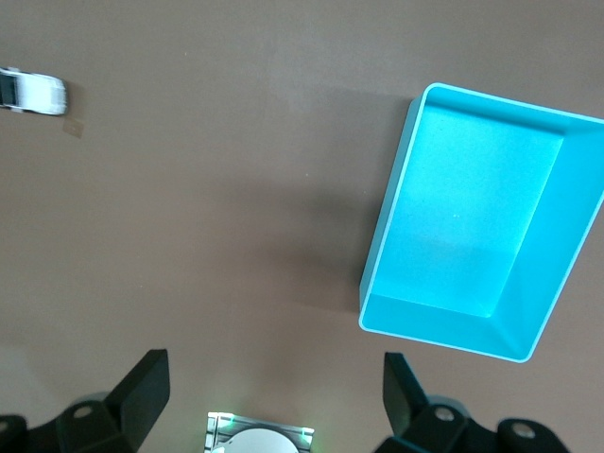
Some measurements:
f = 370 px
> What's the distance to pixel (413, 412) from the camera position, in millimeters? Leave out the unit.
112
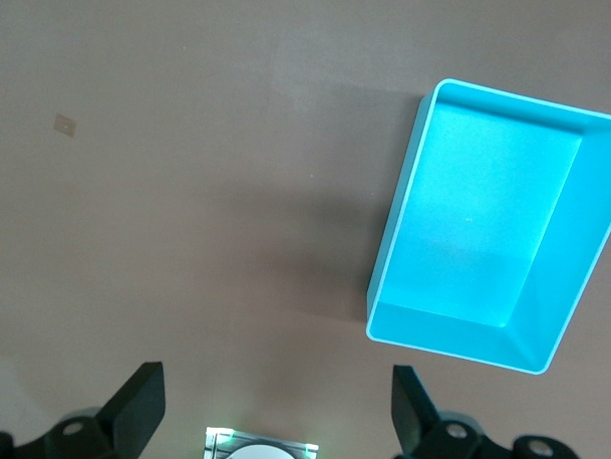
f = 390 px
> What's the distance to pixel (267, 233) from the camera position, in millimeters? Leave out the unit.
570
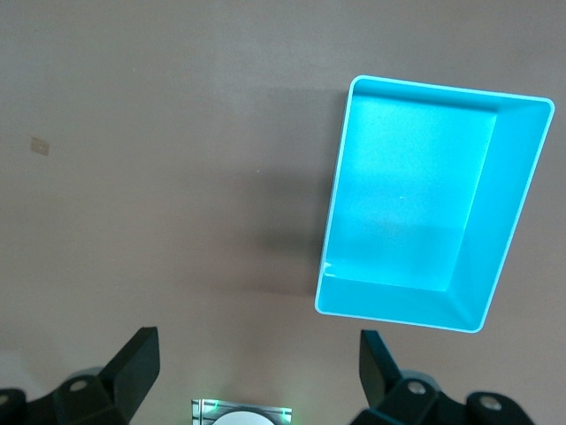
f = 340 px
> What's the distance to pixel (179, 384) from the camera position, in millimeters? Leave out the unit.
665
